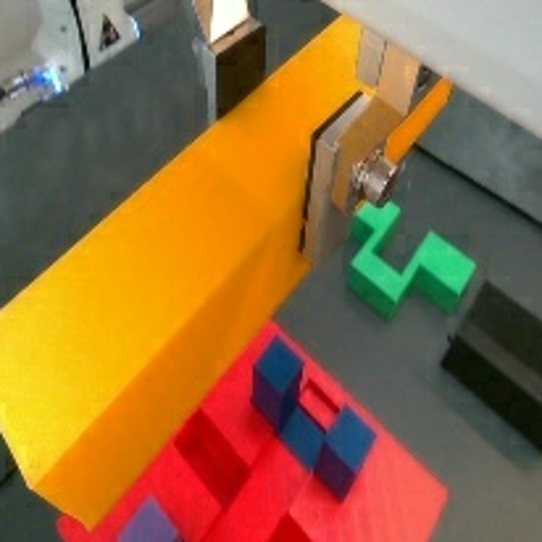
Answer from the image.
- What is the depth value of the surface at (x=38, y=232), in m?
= 0.40
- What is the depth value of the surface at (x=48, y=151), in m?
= 0.41
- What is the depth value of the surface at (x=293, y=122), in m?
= 0.15
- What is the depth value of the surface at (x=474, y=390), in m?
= 0.44
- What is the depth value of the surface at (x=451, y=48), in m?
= 0.06
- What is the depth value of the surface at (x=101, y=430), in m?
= 0.10
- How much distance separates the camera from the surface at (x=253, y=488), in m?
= 0.35
